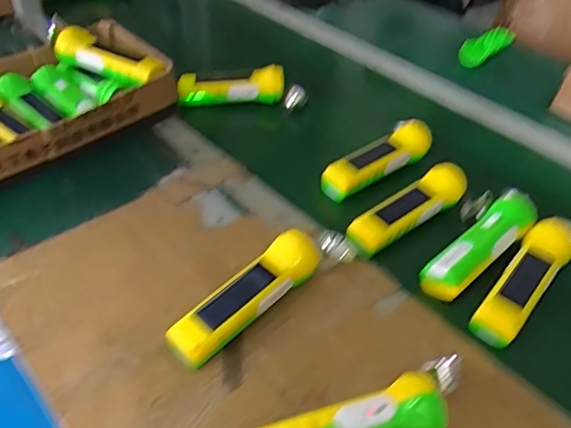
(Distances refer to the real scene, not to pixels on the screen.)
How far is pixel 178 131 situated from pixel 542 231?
1.628 feet

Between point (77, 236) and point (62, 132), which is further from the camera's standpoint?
point (62, 132)

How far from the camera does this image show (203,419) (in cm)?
42.7

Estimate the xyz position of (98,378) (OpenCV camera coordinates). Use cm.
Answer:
(-16.5, 14.6, 44.3)

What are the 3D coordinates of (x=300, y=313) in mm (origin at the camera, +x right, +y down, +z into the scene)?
(15, 102, 514)

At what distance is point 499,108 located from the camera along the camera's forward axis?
0.915 m

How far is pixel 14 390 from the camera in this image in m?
1.236

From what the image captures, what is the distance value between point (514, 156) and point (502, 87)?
0.422ft

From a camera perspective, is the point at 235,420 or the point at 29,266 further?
the point at 29,266

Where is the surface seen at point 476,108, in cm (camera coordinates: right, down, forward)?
(35.0, -19.2, 91.7)

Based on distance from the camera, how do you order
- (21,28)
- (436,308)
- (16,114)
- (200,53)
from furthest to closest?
1. (200,53)
2. (21,28)
3. (16,114)
4. (436,308)

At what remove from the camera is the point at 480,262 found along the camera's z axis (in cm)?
55.1

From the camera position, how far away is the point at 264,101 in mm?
799

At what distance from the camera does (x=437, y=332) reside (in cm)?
50.1

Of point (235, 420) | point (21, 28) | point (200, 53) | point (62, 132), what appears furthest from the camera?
point (200, 53)

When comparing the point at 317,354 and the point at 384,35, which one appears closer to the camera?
the point at 317,354

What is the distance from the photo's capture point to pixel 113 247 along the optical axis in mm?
562

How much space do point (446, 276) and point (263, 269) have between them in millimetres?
194

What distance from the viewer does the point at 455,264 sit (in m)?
0.536

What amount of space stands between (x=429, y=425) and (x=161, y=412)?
0.223 m

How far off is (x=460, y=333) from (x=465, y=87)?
588 millimetres

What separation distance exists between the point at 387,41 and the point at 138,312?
4.438 feet

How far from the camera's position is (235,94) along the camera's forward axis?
0.781m
